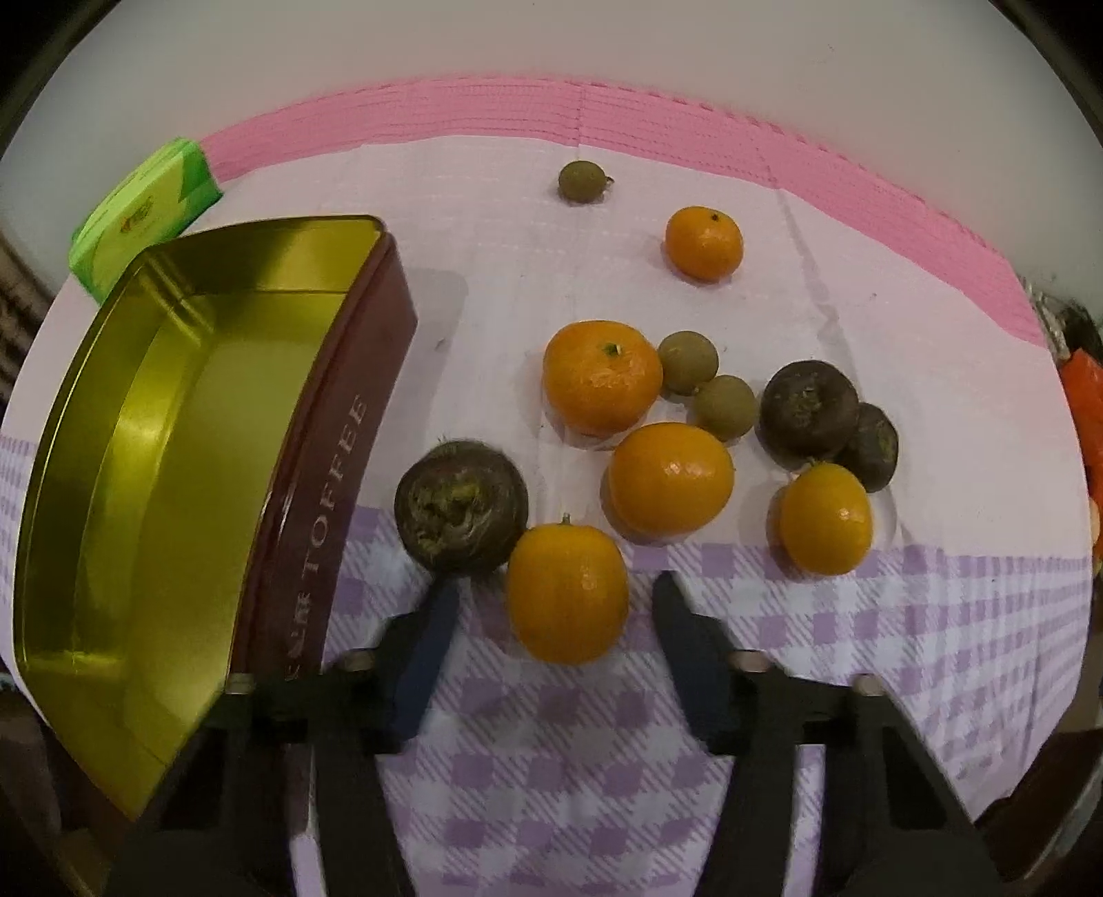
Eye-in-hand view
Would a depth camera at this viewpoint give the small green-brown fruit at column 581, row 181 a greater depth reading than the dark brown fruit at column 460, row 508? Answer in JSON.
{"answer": "yes"}
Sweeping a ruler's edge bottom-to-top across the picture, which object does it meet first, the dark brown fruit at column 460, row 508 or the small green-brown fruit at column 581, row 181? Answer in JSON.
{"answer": "the dark brown fruit"}
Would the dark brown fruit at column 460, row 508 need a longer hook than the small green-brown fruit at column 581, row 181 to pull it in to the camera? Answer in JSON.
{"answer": "no"}
